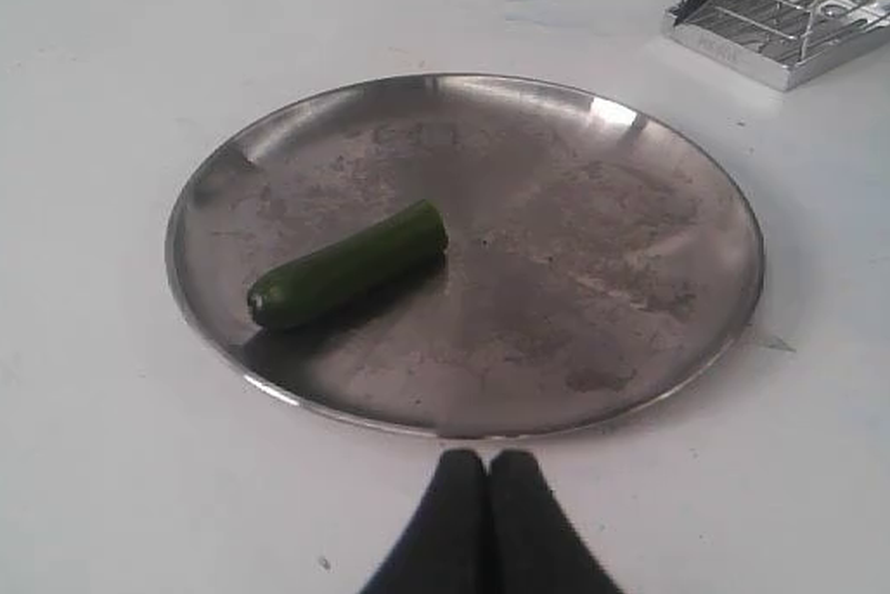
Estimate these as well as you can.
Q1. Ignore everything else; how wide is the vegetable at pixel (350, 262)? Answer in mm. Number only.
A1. 25

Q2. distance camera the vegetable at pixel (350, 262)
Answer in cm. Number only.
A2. 34.4

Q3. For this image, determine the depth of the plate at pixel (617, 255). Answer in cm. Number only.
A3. 38.3

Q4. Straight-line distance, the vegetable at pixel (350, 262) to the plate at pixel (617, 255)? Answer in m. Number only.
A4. 0.121

